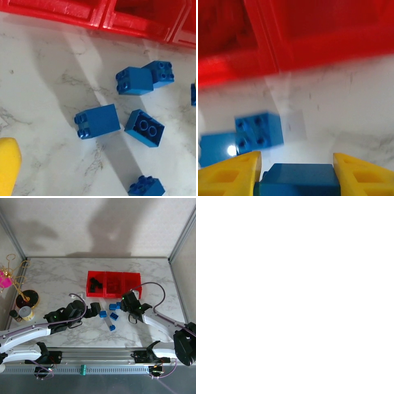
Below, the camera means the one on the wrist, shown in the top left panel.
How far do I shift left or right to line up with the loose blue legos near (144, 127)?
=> Right 1.8 centimeters
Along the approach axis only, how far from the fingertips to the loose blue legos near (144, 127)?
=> 15.9 centimeters
